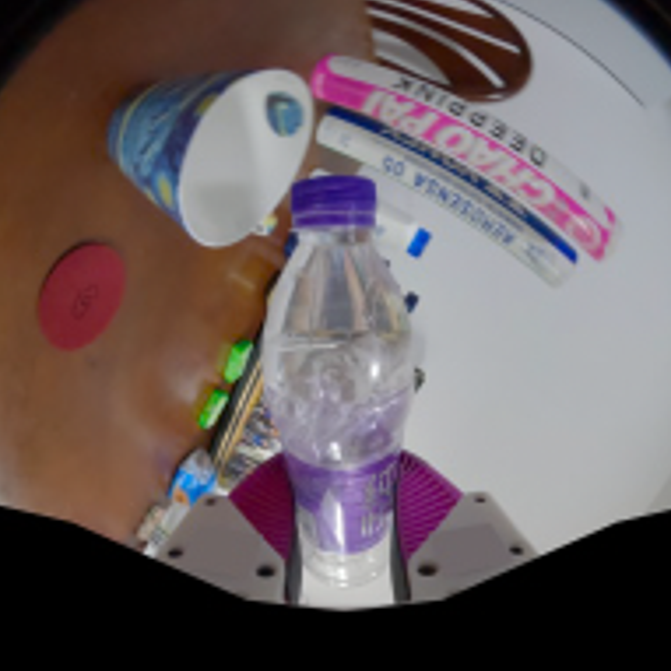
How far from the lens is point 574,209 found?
0.215 metres

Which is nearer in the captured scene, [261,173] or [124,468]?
[261,173]

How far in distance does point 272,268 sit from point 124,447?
370 mm

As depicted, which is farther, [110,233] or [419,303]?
[419,303]

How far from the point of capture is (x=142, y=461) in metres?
0.385

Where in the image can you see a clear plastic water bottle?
[342, 363]

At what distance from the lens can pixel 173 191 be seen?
0.092m

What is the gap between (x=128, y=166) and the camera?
10.8cm

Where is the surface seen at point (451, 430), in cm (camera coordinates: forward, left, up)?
(68.4, -28.0, -23.2)

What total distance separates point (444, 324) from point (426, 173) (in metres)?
0.377

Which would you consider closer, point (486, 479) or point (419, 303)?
point (419, 303)

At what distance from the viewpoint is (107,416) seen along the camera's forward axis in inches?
10.24

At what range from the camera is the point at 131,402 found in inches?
11.86

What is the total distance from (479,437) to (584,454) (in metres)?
0.397

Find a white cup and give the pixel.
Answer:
(191, 145)

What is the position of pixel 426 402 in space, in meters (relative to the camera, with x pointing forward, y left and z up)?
(0.681, -0.211, -0.156)

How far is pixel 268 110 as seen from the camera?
136 millimetres

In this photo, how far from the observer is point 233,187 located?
157mm

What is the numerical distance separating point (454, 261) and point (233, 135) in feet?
1.798
